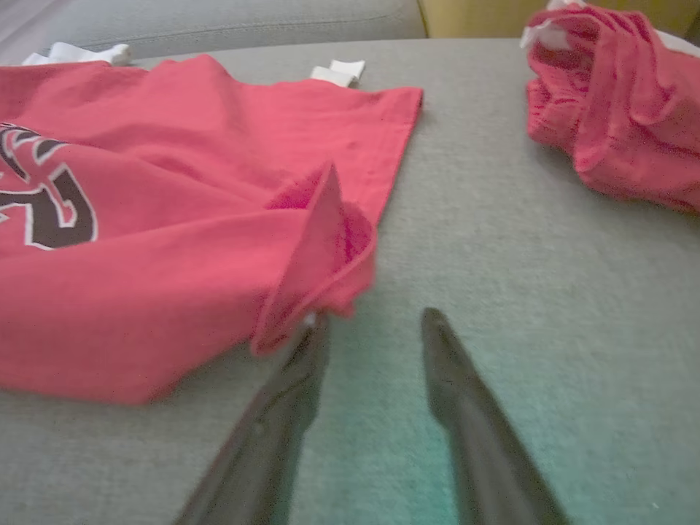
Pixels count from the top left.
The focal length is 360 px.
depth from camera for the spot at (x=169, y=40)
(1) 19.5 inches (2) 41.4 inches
1
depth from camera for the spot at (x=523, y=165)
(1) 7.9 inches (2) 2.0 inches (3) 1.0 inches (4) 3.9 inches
1
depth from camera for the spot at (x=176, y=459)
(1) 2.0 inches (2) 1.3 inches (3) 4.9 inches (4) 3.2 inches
3
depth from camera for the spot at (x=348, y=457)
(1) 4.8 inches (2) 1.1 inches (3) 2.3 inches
1
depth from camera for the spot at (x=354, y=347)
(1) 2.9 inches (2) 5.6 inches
2
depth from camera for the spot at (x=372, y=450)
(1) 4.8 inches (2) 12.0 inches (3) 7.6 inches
1
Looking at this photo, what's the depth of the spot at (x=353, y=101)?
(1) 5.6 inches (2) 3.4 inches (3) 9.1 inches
3
